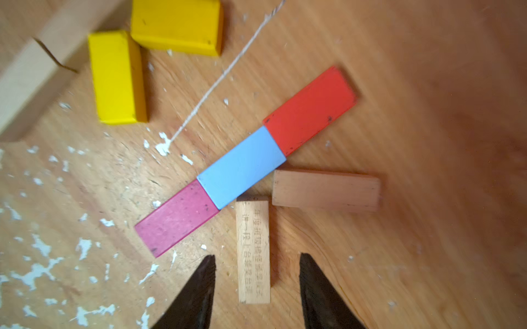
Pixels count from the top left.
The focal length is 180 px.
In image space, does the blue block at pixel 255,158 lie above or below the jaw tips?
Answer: In the picture, the blue block at pixel 255,158 is above the jaw tips.
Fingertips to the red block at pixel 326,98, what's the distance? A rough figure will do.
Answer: Around 0.11 m, I'd say.
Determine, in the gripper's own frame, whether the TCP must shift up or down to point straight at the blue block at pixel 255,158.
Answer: Move the gripper up.
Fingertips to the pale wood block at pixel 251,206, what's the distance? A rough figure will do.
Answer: Around 0.05 m, I'd say.
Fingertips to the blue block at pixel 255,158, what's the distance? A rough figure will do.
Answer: Around 0.06 m, I'd say.
